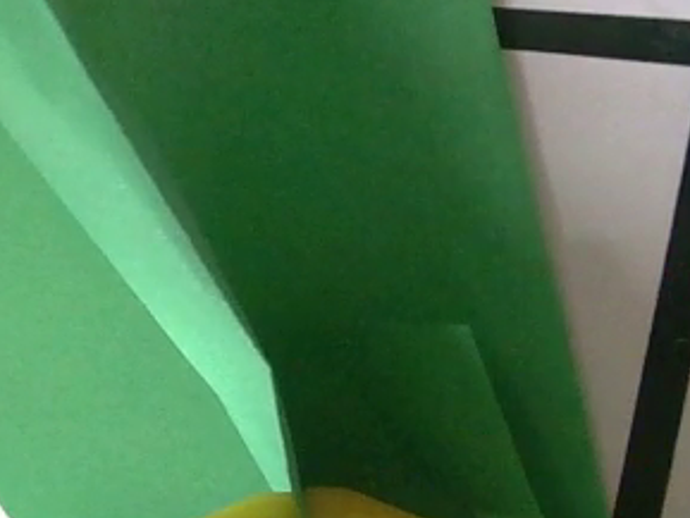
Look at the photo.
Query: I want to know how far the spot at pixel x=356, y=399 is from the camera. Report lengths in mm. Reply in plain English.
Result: Approximately 96 mm.
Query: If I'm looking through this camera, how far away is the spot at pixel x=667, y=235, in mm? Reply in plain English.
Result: It's roughly 85 mm from the lens.
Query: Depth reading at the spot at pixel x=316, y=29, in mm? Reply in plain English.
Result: It's about 99 mm away.
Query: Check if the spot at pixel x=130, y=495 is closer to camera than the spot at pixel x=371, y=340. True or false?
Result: False
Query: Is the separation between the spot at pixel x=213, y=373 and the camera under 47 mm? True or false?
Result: False
